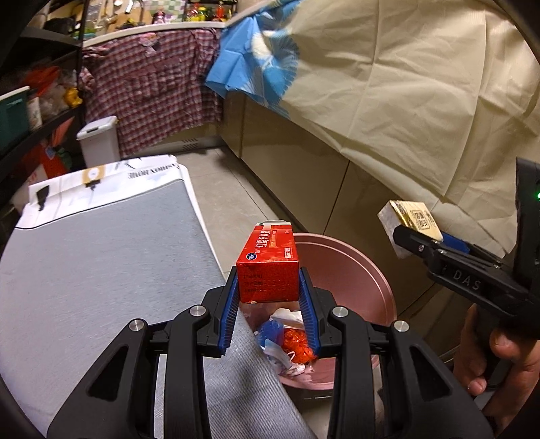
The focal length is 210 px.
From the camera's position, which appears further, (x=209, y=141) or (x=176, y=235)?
(x=209, y=141)

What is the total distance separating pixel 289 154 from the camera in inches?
24.19

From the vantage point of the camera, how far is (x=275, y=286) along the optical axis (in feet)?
0.354

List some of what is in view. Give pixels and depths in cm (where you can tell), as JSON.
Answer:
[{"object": "plaid shirt", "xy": [151, 84], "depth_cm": 78.5}, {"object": "grey ironing board", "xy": [101, 256], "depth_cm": 21.3}, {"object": "white bin", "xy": [99, 140]}, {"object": "tissue pack", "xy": [409, 220], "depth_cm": 16.4}, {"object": "cream sheet", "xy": [404, 84], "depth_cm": 21.6}, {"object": "red carton", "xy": [268, 266], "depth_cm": 10.6}]

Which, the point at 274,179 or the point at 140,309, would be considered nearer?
the point at 140,309

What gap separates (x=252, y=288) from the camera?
0.109 m

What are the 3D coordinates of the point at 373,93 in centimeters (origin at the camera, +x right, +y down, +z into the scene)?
(17.2, -21.1, 26.9)

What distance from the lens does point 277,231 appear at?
0.168 metres

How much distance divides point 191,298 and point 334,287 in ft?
0.938

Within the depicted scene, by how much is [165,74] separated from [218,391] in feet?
4.052

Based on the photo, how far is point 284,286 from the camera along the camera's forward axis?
0.108 metres

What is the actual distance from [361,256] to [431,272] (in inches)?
9.01

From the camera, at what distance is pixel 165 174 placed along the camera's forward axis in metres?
0.372

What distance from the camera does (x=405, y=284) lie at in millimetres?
342

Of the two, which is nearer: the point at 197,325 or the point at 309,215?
the point at 197,325

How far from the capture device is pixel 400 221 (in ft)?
0.534

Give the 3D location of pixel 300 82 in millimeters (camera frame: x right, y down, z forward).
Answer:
(68, -313, 396)

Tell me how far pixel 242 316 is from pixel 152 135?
3.808 feet
